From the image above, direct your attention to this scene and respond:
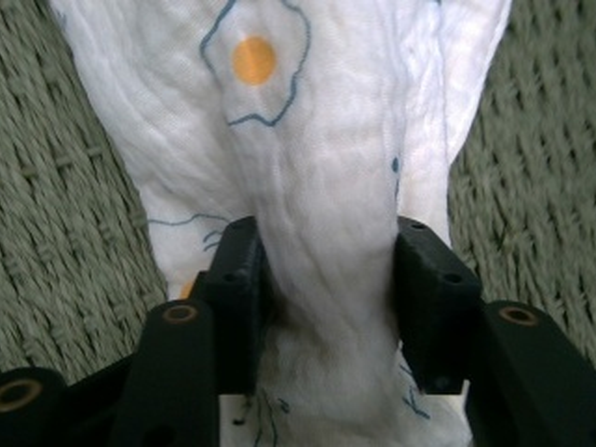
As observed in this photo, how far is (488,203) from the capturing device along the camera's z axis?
139 mm

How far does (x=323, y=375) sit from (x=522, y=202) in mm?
97

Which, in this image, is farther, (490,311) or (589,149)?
(589,149)

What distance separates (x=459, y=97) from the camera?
112 millimetres

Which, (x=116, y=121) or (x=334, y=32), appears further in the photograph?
(x=116, y=121)

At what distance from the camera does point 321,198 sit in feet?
0.266

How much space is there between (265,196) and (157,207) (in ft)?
0.128

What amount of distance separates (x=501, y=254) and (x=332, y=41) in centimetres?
10.2

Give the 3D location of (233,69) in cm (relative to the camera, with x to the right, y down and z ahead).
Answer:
(-1.3, -3.2, 8.3)

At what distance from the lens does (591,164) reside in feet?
0.466

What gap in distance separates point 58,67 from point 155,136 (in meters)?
0.052

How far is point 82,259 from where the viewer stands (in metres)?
0.129

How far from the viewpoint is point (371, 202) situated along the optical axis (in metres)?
0.083

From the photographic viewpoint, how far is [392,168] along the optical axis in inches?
3.32

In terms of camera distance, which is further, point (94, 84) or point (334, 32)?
point (94, 84)

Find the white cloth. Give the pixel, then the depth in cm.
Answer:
(313, 168), 8.0 cm

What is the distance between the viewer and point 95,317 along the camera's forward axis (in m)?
0.129

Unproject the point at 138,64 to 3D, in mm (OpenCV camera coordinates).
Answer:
(-38, -38, 95)
